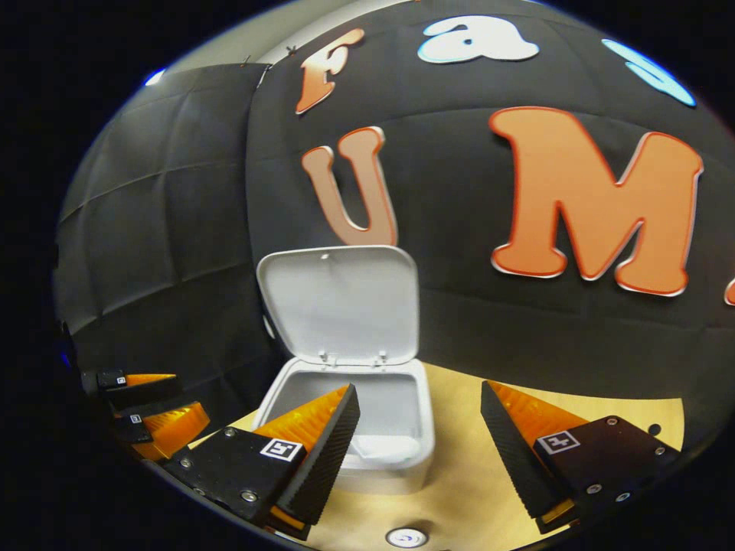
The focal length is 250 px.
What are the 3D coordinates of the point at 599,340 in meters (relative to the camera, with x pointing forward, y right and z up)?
(0.289, 0.428, -0.141)

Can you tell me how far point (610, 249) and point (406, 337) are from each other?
0.348 meters

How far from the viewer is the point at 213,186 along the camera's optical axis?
2.106ft

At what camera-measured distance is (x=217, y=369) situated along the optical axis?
2.322 feet

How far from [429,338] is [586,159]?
55.5cm

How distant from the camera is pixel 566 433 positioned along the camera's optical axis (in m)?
0.051

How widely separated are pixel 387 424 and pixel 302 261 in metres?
0.372

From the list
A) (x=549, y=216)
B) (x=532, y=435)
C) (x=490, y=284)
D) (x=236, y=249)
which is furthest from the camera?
(x=236, y=249)

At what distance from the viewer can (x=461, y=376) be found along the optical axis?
57.5 centimetres

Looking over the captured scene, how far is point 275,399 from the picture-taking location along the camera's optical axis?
26.8 centimetres

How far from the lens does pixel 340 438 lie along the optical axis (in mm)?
100

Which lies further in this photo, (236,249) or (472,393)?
(236,249)

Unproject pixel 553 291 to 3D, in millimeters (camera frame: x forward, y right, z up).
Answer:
(326, 310, -29)

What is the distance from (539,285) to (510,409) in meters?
0.338

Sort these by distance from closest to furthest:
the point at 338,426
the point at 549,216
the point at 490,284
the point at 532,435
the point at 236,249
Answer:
the point at 532,435 → the point at 338,426 → the point at 549,216 → the point at 490,284 → the point at 236,249

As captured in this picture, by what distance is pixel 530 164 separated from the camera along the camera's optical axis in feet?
0.857

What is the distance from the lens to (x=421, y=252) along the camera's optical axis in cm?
47.2

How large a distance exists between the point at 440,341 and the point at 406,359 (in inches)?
11.17

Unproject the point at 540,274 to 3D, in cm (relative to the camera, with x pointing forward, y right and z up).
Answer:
(33.1, 28.2, 0.4)

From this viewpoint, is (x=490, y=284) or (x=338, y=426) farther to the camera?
(x=490, y=284)

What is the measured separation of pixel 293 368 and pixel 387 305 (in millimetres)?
184

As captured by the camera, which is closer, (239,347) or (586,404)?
(586,404)

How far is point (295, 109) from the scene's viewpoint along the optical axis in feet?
1.621
